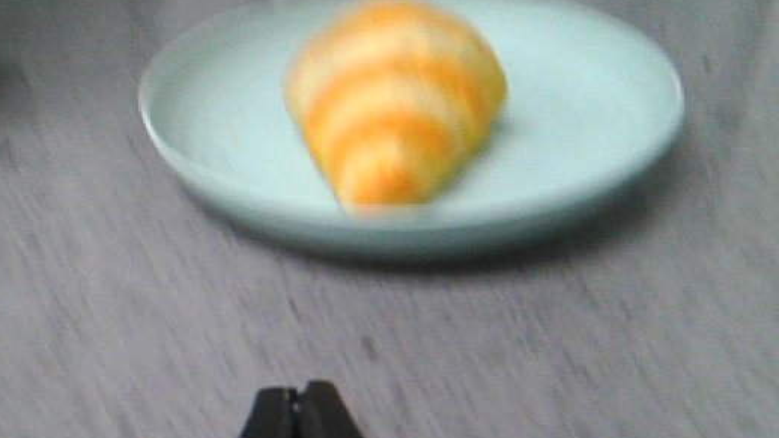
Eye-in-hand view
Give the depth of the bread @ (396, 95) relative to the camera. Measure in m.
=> Maybe 0.252m.
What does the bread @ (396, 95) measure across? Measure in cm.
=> I'd estimate 7.7cm.
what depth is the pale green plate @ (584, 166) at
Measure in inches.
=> Close to 10.6in.
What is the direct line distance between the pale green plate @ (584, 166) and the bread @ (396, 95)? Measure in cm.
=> Roughly 7.6cm in a straight line.
